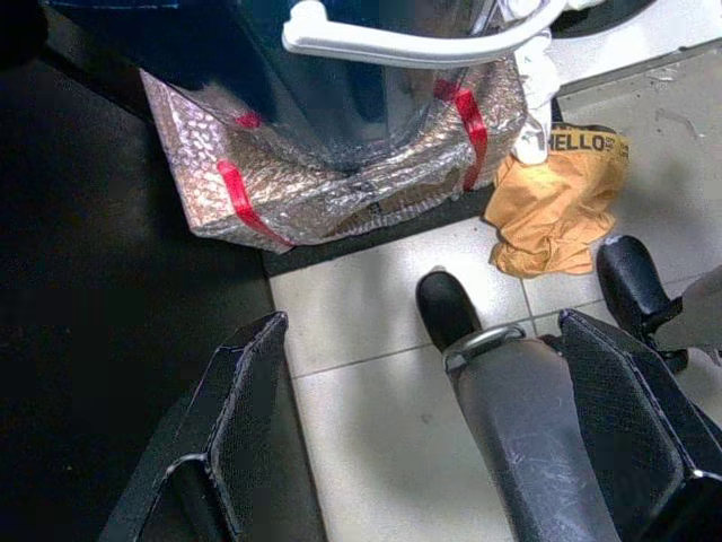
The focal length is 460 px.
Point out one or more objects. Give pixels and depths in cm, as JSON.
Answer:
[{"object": "crumpled orange bag", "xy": [558, 198], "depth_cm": 58.2}]

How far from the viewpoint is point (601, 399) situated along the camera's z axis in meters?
0.093

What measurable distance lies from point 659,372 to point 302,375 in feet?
2.027

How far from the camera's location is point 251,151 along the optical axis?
40.4 cm

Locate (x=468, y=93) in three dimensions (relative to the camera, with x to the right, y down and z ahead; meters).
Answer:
(0.090, -0.154, 0.391)

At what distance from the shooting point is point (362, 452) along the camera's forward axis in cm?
65.7

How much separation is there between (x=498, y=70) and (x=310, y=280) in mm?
384

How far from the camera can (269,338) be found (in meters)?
0.102

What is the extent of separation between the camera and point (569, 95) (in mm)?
617

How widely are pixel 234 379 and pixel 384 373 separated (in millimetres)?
593

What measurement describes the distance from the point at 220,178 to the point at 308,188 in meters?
0.080

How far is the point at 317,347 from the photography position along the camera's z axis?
66.8cm

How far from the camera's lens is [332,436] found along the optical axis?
662 millimetres

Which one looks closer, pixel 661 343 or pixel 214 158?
pixel 214 158

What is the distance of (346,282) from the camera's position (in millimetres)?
664

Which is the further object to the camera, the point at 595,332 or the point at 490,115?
the point at 490,115

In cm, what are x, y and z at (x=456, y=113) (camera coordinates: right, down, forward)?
(8.0, -13.7, 39.2)

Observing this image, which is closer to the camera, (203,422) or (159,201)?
(203,422)
